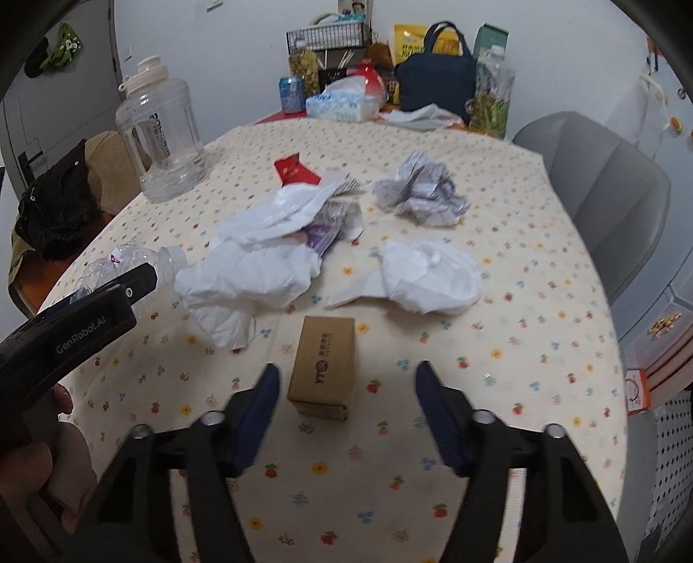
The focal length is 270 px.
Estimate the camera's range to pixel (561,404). Pixel (561,404) sits about 11.9 cm away.
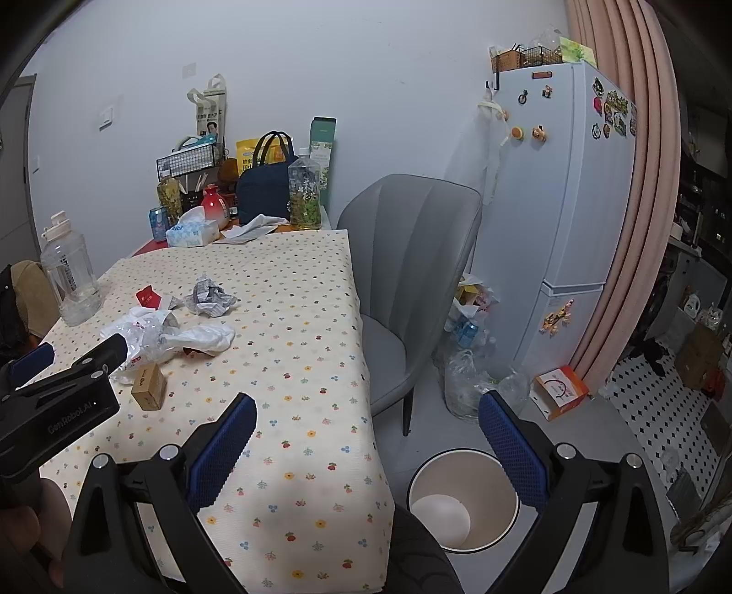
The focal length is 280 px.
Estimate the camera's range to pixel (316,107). Pixel (316,107) sits about 86.7 cm away.
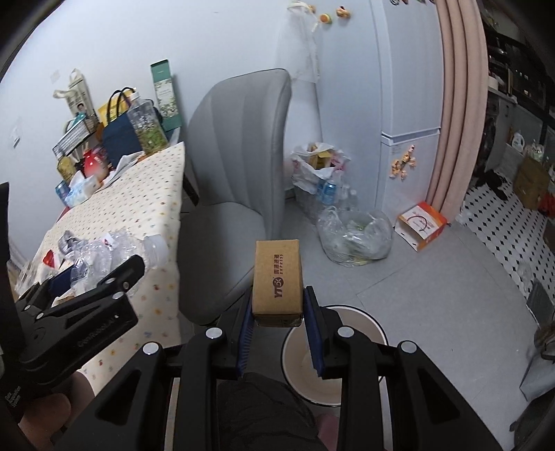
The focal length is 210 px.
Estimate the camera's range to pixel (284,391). Pixel (284,391) sits about 31.2 cm away.
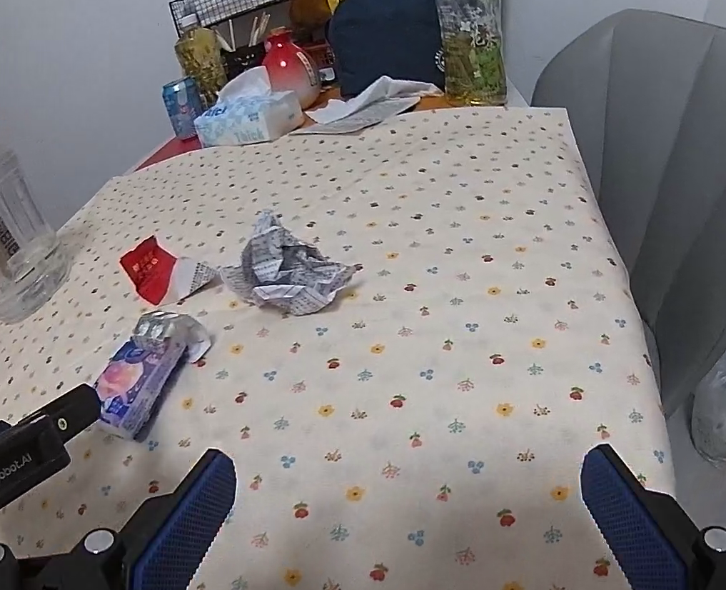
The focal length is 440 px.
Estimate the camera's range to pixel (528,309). Pixel (528,309) sits about 24.4 cm away.
